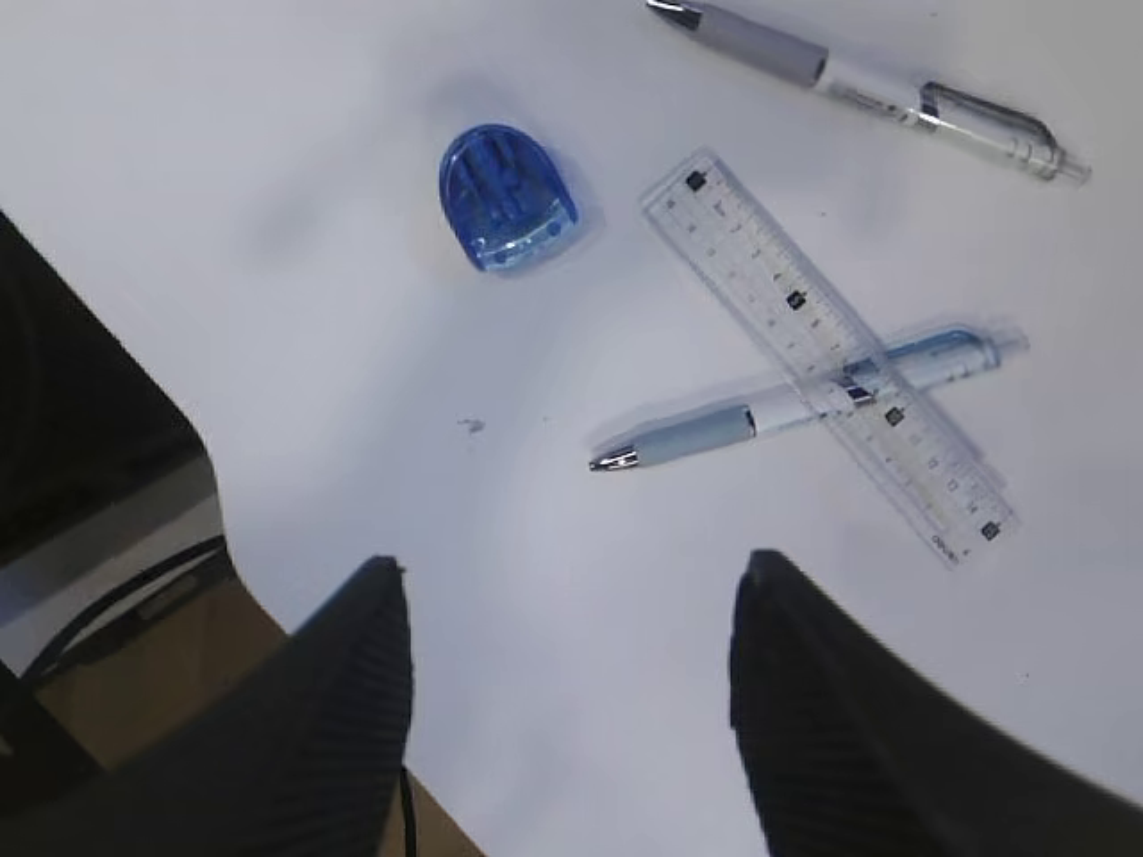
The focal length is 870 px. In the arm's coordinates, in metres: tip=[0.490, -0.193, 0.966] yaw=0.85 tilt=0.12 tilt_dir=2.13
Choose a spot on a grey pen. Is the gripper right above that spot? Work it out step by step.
Grey pen: at (997, 133)
Going straight down, the gripper lands at: (539, 309)
Error right in the picture ~ 0.142 m
Error up in the picture ~ 0.055 m
Picture right, in the arm's axes = (cos(yaw), sin(yaw)) = (cos(0.85), sin(0.85)) = (0.660, 0.751)
Picture up, in the arm's axes = (-sin(yaw), cos(yaw)) = (-0.751, 0.660)
Move = error right * picture right + error up * picture up = 0.142 * (0.660, 0.751) + 0.055 * (-0.751, 0.660) = (0.052, 0.143) m
New position = tip + move = (0.490, -0.193) + (0.052, 0.143) = (0.542, -0.050) m
Distance to move = sqrt(0.052**2 + 0.143**2) = 0.152 m
Lined up (within 0.02 m)? 0.152 >= 0.02, so no
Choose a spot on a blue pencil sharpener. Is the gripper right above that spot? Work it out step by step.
Blue pencil sharpener: at (509, 209)
Going straight down, the gripper lands at: (539, 309)
Error right in the picture ~ -0.008 m
Error up in the picture ~ 0.034 m
Picture right, in the arm's axes = (cos(yaw), sin(yaw)) = (cos(0.85), sin(0.85)) = (0.660, 0.751)
Picture up, in the arm's axes = (-sin(yaw), cos(yaw)) = (-0.751, 0.660)
Move = error right * picture right + error up * picture up = -0.008 * (0.660, 0.751) + 0.034 * (-0.751, 0.660) = (-0.031, 0.016) m
New position = tip + move = (0.490, -0.193) + (-0.031, 0.016) = (0.459, -0.177) m
Distance to move = sqrt((-0.031)**2 + 0.016**2) = 0.035 m
Lined up (within 0.02 m)? 0.035 >= 0.02, so no
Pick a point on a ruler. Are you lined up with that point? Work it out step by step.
Ruler: at (708, 218)
Going straight down, the gripper lands at: (539, 309)
Error right in the picture ~ 0.054 m
Error up in the picture ~ 0.029 m
Picture right, in the arm's axes = (cos(yaw), sin(yaw)) = (cos(0.85), sin(0.85)) = (0.660, 0.751)
Picture up, in the arm's axes = (-sin(yaw), cos(yaw)) = (-0.751, 0.660)
Move = error right * picture right + error up * picture up = 0.054 * (0.660, 0.751) + 0.029 * (-0.751, 0.660) = (0.014, 0.060) m
New position = tip + move = (0.490, -0.193) + (0.014, 0.060) = (0.504, -0.133) m
Distance to move = sqrt(0.014**2 + 0.060**2) = 0.062 m
Lined up (within 0.02 m)? 0.062 >= 0.02, so no
